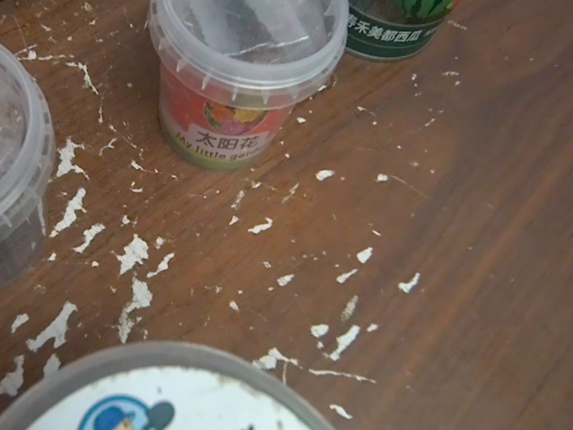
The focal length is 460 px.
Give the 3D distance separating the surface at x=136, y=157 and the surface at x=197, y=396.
roughly 14.0 cm
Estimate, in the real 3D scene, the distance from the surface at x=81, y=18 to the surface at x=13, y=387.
roughly 17.0 cm
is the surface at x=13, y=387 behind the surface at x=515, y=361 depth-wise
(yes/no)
no
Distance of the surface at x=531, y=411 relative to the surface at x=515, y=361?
roughly 1.7 cm
